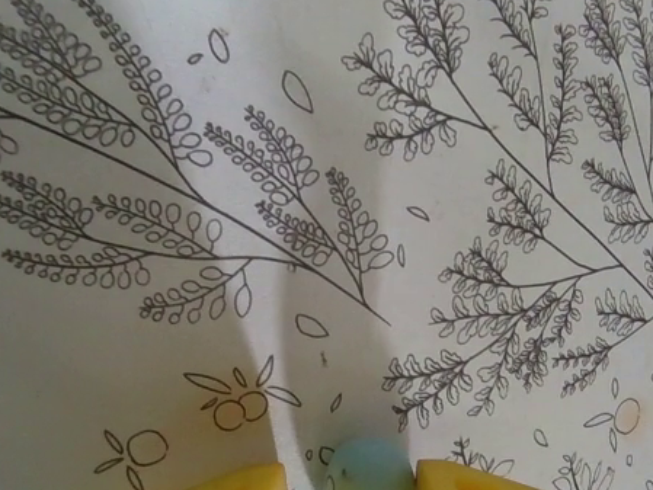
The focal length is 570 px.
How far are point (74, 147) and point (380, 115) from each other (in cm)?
4.7

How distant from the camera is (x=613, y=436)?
5.03 inches

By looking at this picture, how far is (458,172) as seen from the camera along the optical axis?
102 mm

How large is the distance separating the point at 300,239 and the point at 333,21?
34 mm

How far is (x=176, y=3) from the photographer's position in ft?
0.263

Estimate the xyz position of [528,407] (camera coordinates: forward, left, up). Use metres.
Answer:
(0.115, -0.042, -0.034)

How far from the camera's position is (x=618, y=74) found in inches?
4.64

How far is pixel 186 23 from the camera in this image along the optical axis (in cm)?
8.1

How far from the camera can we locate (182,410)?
85mm

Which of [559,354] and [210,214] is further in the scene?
[559,354]

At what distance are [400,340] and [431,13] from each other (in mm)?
56

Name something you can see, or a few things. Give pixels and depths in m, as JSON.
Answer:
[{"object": "flowery table", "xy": [95, 218], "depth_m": 0.078}]

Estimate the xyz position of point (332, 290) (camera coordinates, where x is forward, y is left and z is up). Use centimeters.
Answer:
(9.4, -0.1, -0.7)

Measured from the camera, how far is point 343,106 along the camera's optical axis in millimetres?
92

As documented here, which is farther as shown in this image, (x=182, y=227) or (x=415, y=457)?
(x=415, y=457)

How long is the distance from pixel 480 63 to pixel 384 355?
0.180 feet

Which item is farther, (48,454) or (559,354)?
(559,354)

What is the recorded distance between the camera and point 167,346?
0.273ft
